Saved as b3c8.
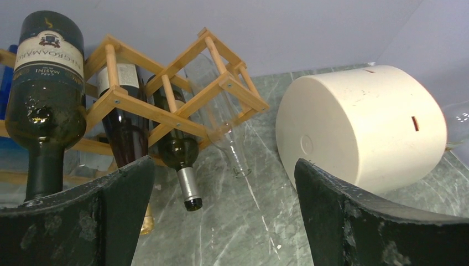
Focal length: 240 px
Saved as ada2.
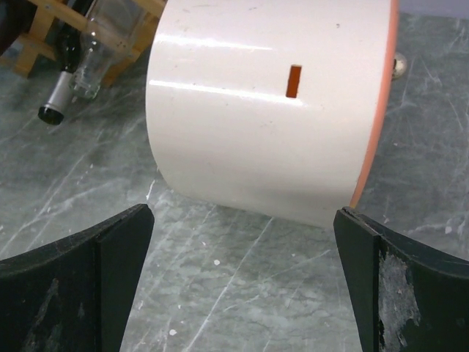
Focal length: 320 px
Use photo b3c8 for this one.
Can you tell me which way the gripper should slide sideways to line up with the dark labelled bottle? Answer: left
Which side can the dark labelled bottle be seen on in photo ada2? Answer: left
